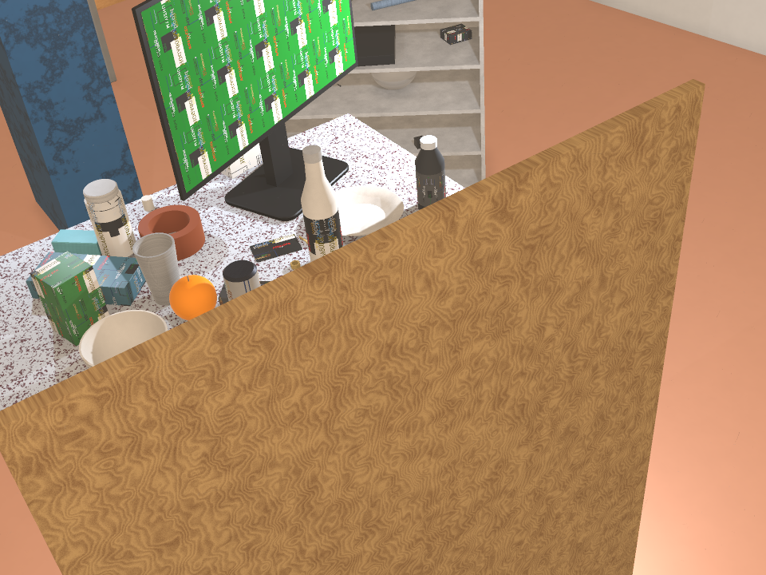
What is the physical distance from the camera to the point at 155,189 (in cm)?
351.3

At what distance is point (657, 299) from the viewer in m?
1.431

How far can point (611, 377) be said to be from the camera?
57.64 inches

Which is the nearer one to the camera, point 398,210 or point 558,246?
point 558,246

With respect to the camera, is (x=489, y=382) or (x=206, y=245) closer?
(x=489, y=382)

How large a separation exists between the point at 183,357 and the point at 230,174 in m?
1.011

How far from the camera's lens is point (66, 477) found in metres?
0.917

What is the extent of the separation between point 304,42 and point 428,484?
89.4cm

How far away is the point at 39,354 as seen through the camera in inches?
59.99

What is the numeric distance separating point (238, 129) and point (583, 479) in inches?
33.56

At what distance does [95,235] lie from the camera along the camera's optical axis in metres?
1.728

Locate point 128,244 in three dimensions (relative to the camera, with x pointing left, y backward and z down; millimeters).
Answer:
(459, -1693, -77)

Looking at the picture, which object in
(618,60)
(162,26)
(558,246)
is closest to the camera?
(558,246)

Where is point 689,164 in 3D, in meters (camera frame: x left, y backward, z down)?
(-0.425, -1.301, -0.170)

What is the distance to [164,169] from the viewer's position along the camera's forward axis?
3.620m

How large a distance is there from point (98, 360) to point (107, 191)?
1.054 feet

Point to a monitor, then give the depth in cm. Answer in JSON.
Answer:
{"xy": [243, 88], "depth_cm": 165.3}

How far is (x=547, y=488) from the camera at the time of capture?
151.8 centimetres
